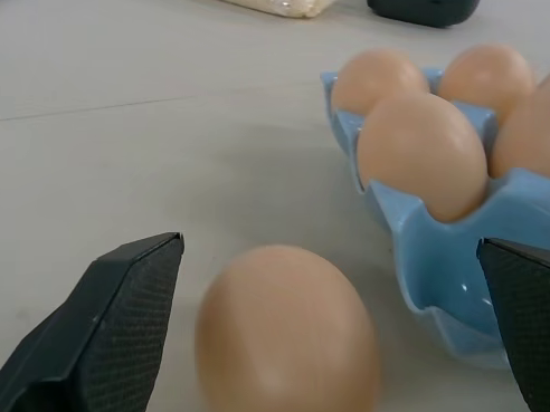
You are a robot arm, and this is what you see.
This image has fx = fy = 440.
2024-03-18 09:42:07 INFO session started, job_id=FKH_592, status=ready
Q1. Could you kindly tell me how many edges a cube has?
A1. Twelve edges

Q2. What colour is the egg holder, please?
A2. Light blue

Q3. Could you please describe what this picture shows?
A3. A brown egg sits between two dark gripper fingers, next to a holder with several more eggs in it.

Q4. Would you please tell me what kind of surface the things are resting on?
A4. They are resting on a plain, pale, flat surface.

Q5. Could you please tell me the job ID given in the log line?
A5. The job ID is FKH_592.

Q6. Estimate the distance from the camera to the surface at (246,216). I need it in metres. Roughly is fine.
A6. 0.17 m.

